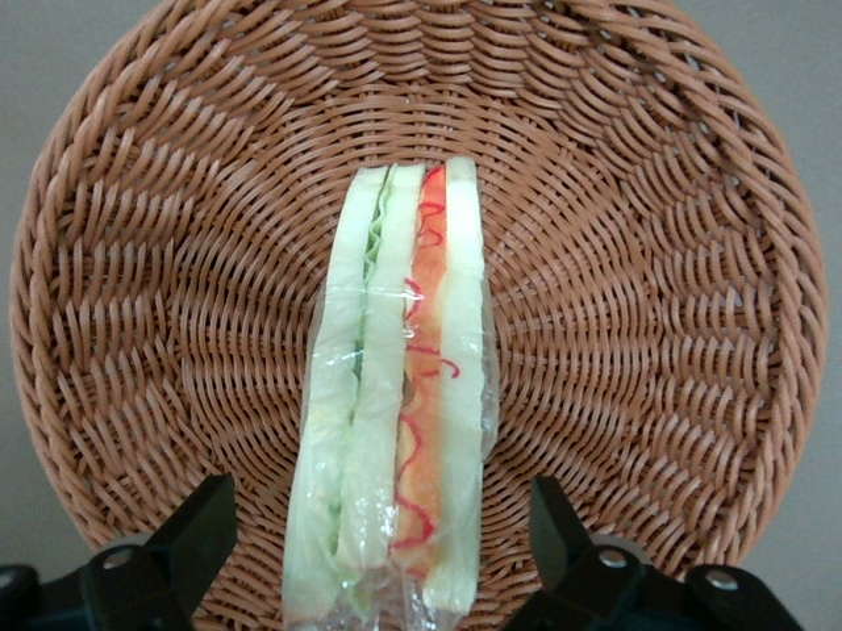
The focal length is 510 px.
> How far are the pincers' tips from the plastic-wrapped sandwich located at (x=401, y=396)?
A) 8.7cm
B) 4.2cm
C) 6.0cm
B
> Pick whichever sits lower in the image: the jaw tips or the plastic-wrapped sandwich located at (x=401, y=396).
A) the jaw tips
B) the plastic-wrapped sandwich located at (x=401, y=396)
A
